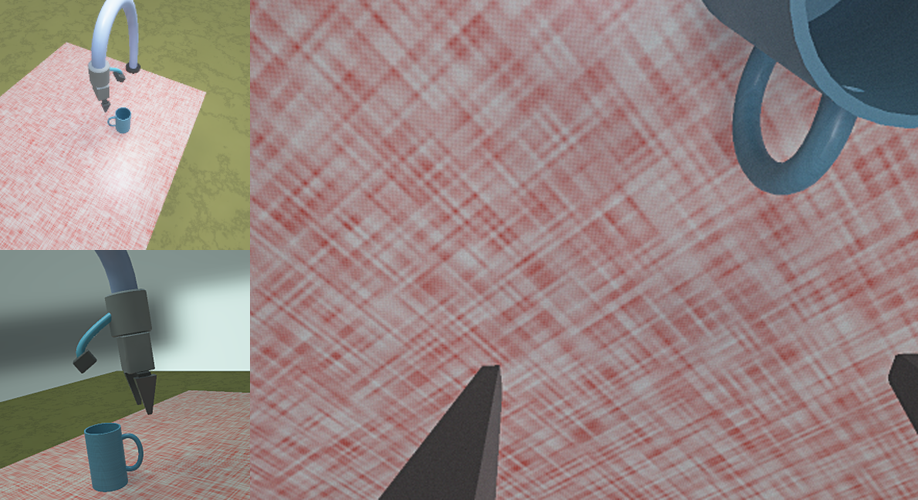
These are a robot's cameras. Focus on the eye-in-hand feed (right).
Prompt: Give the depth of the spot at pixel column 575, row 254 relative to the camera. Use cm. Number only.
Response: 27.9

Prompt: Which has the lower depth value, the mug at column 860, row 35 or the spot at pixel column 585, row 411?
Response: mug at column 860, row 35

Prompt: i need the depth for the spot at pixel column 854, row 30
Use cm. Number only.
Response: 19.7

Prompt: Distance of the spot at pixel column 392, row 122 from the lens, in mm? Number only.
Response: 241

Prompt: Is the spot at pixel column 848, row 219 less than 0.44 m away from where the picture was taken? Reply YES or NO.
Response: YES.

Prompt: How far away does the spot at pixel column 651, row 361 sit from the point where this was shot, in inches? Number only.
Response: 12.4

